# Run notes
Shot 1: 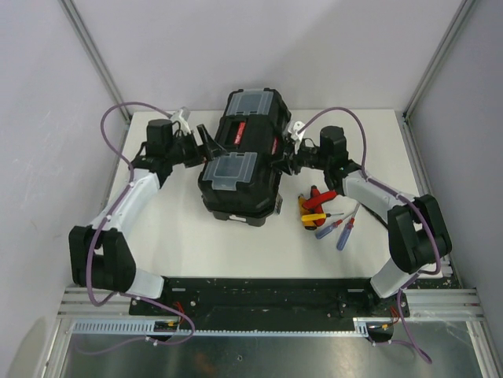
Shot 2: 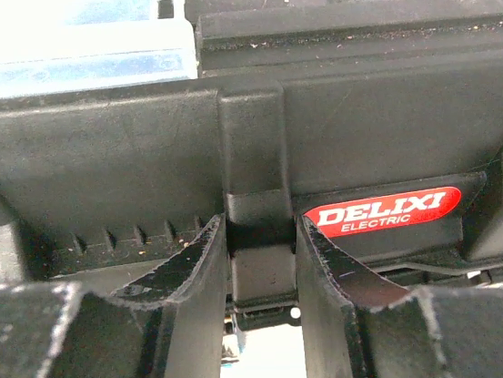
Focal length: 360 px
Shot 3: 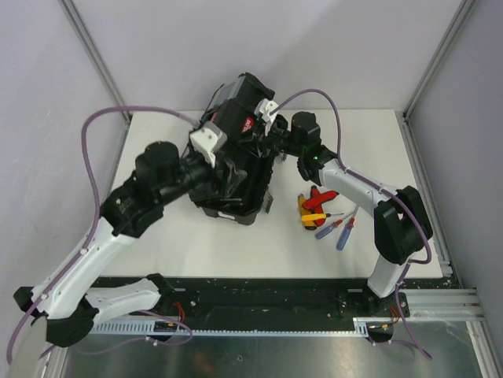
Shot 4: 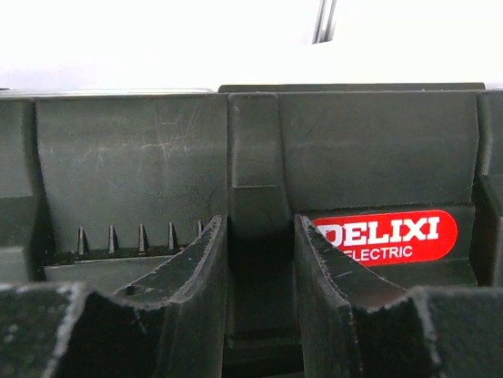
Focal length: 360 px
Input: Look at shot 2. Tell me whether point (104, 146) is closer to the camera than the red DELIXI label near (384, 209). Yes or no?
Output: yes
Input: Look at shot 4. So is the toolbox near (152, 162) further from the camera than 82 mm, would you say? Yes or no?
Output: yes
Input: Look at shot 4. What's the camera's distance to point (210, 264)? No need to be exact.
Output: Around 95 mm.
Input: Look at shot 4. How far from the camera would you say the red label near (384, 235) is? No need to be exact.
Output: The camera is 175 mm from the red label near (384, 235).
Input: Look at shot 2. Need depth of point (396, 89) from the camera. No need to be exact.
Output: Looks like 131 mm.
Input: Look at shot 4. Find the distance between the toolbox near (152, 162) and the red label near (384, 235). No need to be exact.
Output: approx 118 mm
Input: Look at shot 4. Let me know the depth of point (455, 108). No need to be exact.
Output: Looks like 174 mm.
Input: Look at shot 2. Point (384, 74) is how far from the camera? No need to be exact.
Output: Point (384, 74) sits about 129 mm away.
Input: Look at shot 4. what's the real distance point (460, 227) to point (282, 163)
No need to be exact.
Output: About 100 mm, straight-line.
